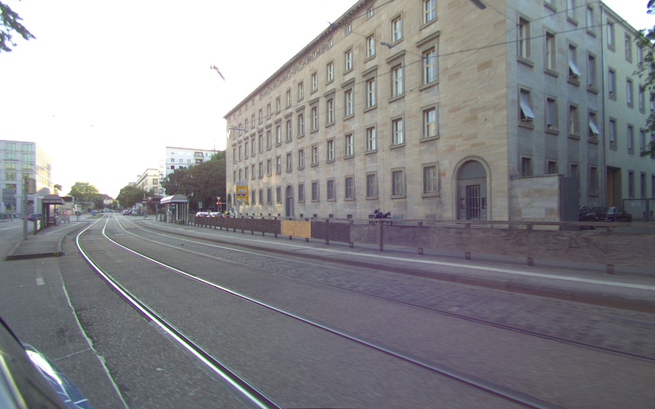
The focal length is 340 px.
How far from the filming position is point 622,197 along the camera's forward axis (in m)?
29.8

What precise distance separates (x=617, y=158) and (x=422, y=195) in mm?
18387

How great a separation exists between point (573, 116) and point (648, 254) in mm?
24096

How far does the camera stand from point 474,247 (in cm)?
864

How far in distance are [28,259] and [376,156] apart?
2458 cm

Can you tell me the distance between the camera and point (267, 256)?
11354mm

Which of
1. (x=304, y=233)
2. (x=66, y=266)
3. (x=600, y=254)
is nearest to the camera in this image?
(x=600, y=254)

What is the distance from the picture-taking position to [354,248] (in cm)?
1209

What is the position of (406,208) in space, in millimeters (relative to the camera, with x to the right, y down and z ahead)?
(6664, 360, 27133)

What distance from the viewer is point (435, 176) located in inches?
973

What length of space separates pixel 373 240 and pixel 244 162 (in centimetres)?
5186

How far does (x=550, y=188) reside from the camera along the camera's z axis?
1854 cm

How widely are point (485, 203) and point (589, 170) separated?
36.7 feet

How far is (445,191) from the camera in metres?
24.0

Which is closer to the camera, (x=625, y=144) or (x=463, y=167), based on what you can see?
(x=463, y=167)

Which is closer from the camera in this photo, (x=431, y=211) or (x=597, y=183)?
(x=431, y=211)

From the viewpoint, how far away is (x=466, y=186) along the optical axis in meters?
22.8

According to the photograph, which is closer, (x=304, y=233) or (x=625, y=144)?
(x=304, y=233)

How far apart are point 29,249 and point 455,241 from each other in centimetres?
1606

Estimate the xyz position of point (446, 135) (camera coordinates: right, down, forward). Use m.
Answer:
(8.71, -4.62, 23.89)

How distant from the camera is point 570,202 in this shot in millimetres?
18673

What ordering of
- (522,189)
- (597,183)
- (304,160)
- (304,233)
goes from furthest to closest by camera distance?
(304,160) > (597,183) > (522,189) > (304,233)

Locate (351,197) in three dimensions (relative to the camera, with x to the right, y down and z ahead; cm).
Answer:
(290, -56, 3375)
